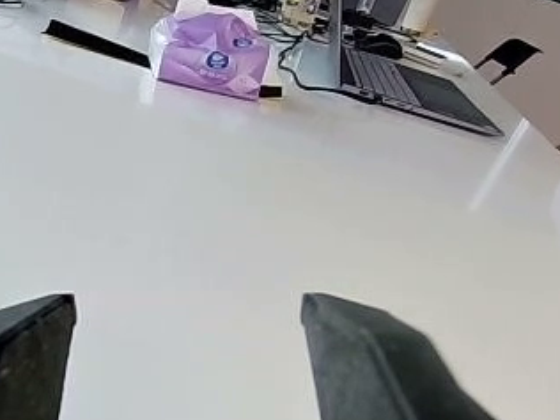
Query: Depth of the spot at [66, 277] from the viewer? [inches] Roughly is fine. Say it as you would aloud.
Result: ten inches
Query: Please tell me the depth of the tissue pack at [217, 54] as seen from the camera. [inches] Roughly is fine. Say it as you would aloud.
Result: twenty-three inches
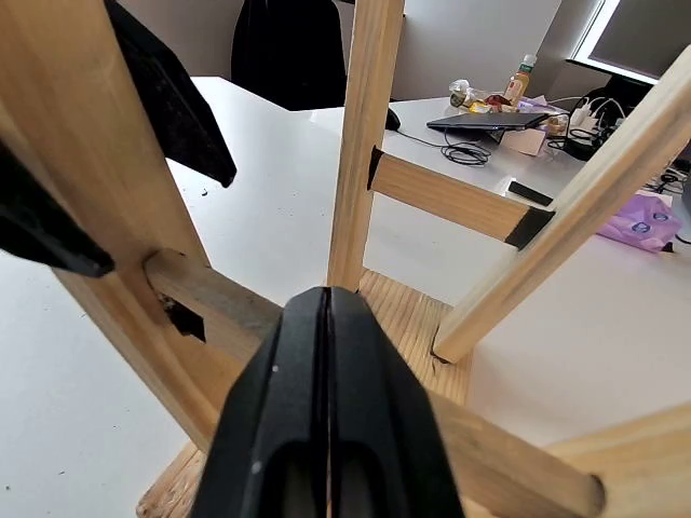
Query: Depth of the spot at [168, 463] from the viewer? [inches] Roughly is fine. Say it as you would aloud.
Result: seven inches
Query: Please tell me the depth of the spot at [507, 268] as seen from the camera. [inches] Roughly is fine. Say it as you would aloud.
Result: eight inches
